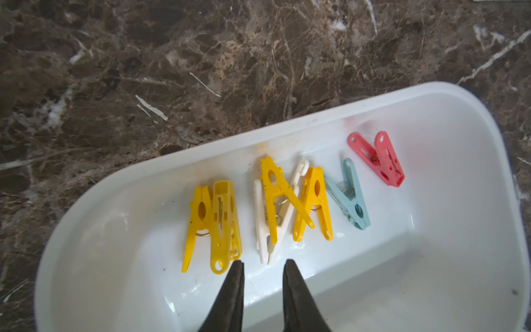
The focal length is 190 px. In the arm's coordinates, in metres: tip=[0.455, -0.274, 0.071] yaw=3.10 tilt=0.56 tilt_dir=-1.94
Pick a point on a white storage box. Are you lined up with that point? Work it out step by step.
White storage box: at (434, 270)
Spot straight below the gripper: (250, 239)
Offset right in the picture ≈ 0.156 m
Offset up in the picture ≈ -0.030 m
Picture right, in the arm's axes = (cos(yaw), sin(yaw)) = (cos(3.10), sin(3.10)) = (-0.999, 0.042)
Picture up, in the arm's axes = (-sin(yaw), cos(yaw)) = (-0.042, -0.999)
Move = offset right × picture right + offset up × picture up = 0.156 × (-0.999, 0.042) + (-0.030) × (-0.042, -0.999) = (-0.155, 0.037) m
Goal = tip + move = (0.455, -0.274) + (-0.155, 0.037) = (0.300, -0.237) m
Length of the move = √((-0.155)² + 0.037²) = 0.159 m
Lined up (within 0.02 m)? 0.159 ≥ 0.02, so no
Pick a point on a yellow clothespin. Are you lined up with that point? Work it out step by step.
Yellow clothespin: at (314, 191)
Spot straight below the gripper: (250, 239)
Offset right in the picture ≈ 0.050 m
Offset up in the picture ≈ 0.034 m
Picture right, in the arm's axes = (cos(yaw), sin(yaw)) = (cos(3.10), sin(3.10)) = (-0.999, 0.042)
Picture up, in the arm's axes = (-sin(yaw), cos(yaw)) = (-0.042, -0.999)
Move = offset right × picture right + offset up × picture up = 0.050 × (-0.999, 0.042) + 0.034 × (-0.042, -0.999) = (-0.051, -0.032) m
Goal = tip + move = (0.455, -0.274) + (-0.051, -0.032) = (0.404, -0.306) m
Length of the move = √((-0.051)² + (-0.032)²) = 0.060 m
Lined up (within 0.02 m)? 0.060 ≥ 0.02, so no
